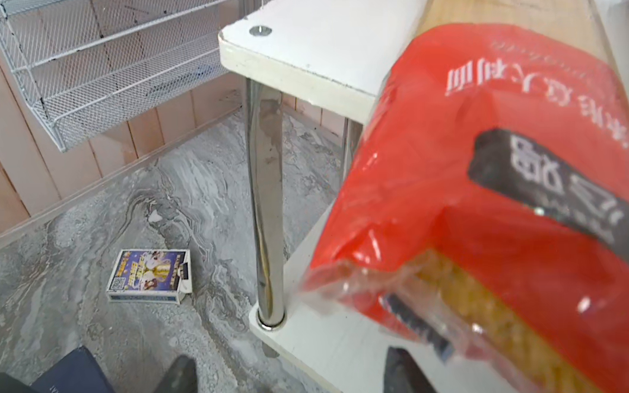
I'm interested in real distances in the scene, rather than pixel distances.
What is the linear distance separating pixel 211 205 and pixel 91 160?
0.232 meters

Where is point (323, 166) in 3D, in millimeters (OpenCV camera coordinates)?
(11, -48, 648)

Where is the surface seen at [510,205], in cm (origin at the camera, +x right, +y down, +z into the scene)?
(3.9, 0.1, 8.5)

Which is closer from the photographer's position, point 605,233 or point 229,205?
point 605,233

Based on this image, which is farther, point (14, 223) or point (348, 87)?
point (14, 223)

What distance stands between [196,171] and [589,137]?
1.919 ft

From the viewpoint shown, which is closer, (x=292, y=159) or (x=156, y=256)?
(x=156, y=256)

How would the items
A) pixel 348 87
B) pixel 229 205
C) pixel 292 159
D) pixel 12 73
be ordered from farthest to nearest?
pixel 292 159, pixel 229 205, pixel 12 73, pixel 348 87

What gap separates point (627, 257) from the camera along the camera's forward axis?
3.32 inches

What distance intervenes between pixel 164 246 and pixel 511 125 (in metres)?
0.506

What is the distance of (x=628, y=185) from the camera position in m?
0.098

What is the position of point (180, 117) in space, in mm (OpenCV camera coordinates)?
(-256, -141, 720)

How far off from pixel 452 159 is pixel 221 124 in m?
0.656

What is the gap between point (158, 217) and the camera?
562 millimetres

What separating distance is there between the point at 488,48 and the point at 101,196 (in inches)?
23.37

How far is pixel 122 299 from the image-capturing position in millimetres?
475

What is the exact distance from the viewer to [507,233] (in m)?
0.084

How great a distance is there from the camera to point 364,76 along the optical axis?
18.0 centimetres

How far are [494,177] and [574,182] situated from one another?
0.018m

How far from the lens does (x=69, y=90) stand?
20.58 inches

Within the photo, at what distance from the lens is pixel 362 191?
0.096m

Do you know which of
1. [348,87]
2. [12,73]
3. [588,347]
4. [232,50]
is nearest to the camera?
[588,347]

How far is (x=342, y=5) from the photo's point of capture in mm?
233
